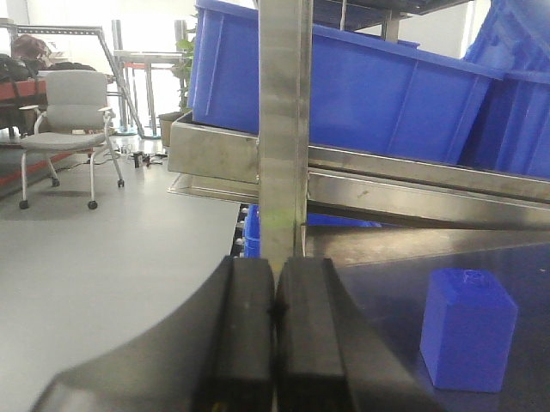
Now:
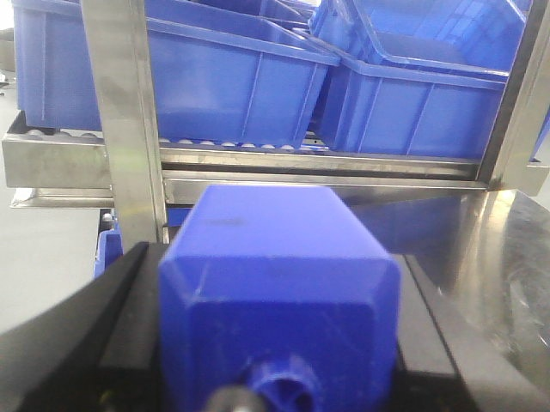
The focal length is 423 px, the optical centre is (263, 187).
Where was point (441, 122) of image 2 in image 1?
out of view
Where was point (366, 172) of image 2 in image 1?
[537, 198]
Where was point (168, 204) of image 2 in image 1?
[308, 200]
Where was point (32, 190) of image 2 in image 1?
[187, 181]
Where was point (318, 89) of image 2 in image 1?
[478, 105]
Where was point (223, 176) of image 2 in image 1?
[369, 179]
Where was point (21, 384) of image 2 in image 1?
on the gripper
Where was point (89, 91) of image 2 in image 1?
[249, 90]
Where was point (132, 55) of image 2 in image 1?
[295, 39]
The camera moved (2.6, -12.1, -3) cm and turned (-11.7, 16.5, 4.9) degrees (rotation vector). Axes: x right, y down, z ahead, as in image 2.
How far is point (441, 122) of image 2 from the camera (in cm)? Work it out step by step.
In image 1: out of view, so can't triangulate
Depth ≈ 74.6 cm
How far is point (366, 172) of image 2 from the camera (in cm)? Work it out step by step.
In image 1: (537, 198)
Lens distortion: small
With the camera's turn undone = (537, 198) rotated by (11.7, -16.5, -4.9) degrees = (388, 98)
Parallax in y = 98 - 172 = -74 px
Pixels from centre = 98 - 187 = -89 px
Depth = (focal length × move down - pixels from centre × move ahead) / parallax = (423 × (-12.1) - (-89) × (-3)) / (-74) = (-5118.3 - 267) / (-74) = -5385.3 / (-74) = 72.8 cm
